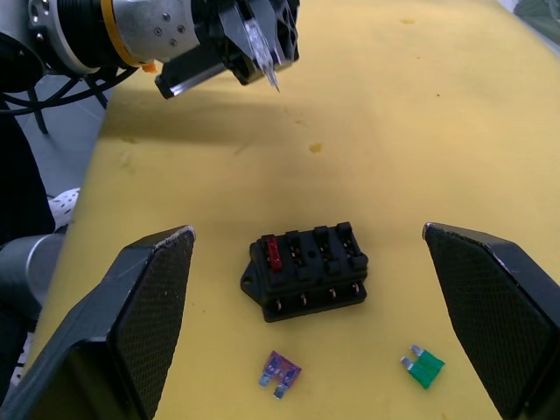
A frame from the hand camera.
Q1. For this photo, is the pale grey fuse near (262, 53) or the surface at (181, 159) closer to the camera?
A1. pale grey fuse near (262, 53)

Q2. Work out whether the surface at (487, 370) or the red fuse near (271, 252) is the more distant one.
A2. red fuse near (271, 252)

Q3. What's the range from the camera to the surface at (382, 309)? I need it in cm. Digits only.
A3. 20.6

